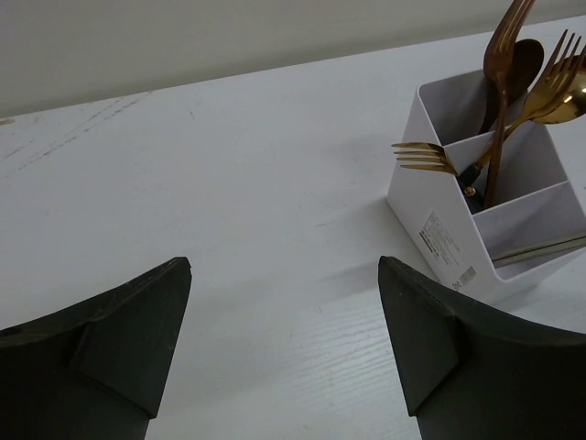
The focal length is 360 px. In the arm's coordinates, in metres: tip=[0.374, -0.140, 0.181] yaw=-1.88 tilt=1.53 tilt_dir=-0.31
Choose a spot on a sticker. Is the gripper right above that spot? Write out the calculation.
Sticker: pixel (450, 258)
Spot straight below the gripper: (289, 371)
Offset right in the image ≈ 0.134 m
Offset up in the image ≈ 0.077 m
Image right, in the arm's axes = (cos(yaw), sin(yaw)) = (cos(-1.88), sin(-1.88)) = (-0.304, -0.953)
Image up, in the arm's axes = (-sin(yaw), cos(yaw)) = (0.953, -0.304)
Move = offset right × image right + offset up × image up = 0.134 × (-0.304, -0.953) + 0.077 × (0.953, -0.304) = (0.033, -0.151) m
Target = tip + move = (0.374, -0.140) + (0.033, -0.151) = (0.407, -0.291) m
Length of the move = √(0.033² + (-0.151)²) = 0.155 m
Lined up (within 0.02 m)? 0.155 ≥ 0.02, so no
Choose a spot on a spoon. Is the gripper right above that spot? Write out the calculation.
Spoon: pixel (527, 52)
Spot straight below the gripper: (289, 371)
Offset right in the image ≈ 0.181 m
Offset up in the image ≈ 0.186 m
Image right, in the arm's axes = (cos(yaw), sin(yaw)) = (cos(-1.88), sin(-1.88)) = (-0.304, -0.953)
Image up, in the arm's axes = (-sin(yaw), cos(yaw)) = (0.953, -0.304)
Move = offset right × image right + offset up × image up = 0.181 × (-0.304, -0.953) + 0.186 × (0.953, -0.304) = (0.122, -0.229) m
Target = tip + move = (0.374, -0.140) + (0.122, -0.229) = (0.496, -0.369) m
Length of the move = √(0.122² + (-0.229)²) = 0.259 m
Lined up (within 0.02 m)? 0.259 ≥ 0.02, so no
